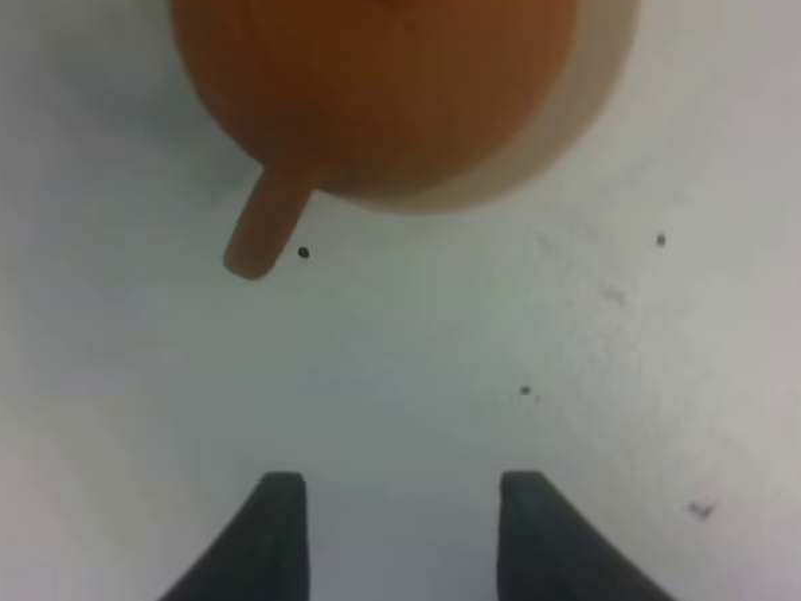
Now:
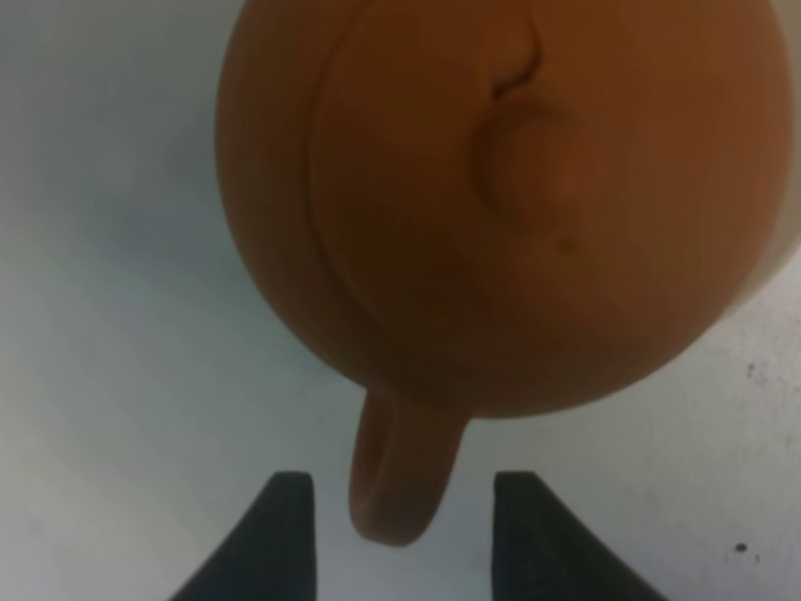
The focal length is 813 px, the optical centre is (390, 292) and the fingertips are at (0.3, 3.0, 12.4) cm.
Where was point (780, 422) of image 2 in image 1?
[563, 288]
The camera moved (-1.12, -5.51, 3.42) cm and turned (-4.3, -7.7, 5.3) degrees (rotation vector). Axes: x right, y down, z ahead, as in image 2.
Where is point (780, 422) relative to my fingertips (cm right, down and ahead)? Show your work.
In image 1: (563, 288)
Lens distortion: small
Corrected for the turn = (563, 288) rotated by (4.3, 7.7, -5.3) degrees = (678, 204)
Shift in y = 204 - 422 = -218 px
Pixels from centre = 204 - 292 = -88 px
Depth = (focal length * move down - pixels from centre * move ahead) / shift = (813 * (-5.51) - (-88) * 3.42) / (-218) = (-4479.63 - (-300.96)) / (-218) = -4178.67 / (-218) = 19.2 cm
Right of the camera = (x - centre x) * depth / focal length = (780 - 390) * 19.2 / 813 = 9.2 cm
Down from the camera = (y - centre y) * depth / focal length = (422 - 292) * 19.2 / 813 = 3.1 cm
From the fingertips = (right, down, depth) - fingertips = (9.2, 3.1, 19.2) - (0.3, 3.0, 12.4) = (8.9, 0.1, 6.8) cm
Is that point where the fingertips would close? no
